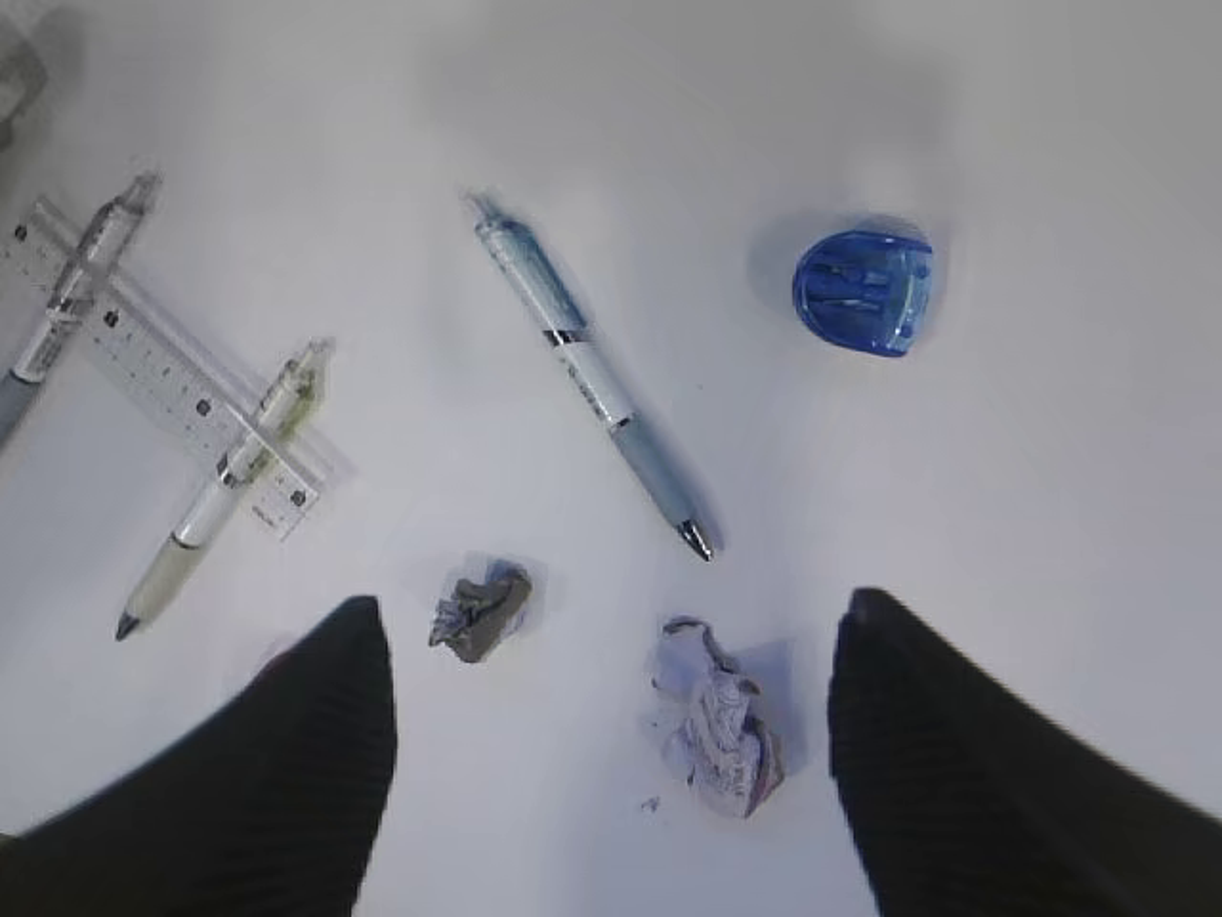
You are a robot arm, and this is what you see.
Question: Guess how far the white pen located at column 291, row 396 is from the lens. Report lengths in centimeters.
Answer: 34.6 cm

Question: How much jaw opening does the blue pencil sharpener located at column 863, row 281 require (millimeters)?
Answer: 41 mm

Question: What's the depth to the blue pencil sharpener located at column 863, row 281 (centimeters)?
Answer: 28.7 cm

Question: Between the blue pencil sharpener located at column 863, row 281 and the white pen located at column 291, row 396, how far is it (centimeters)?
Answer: 20.6 cm

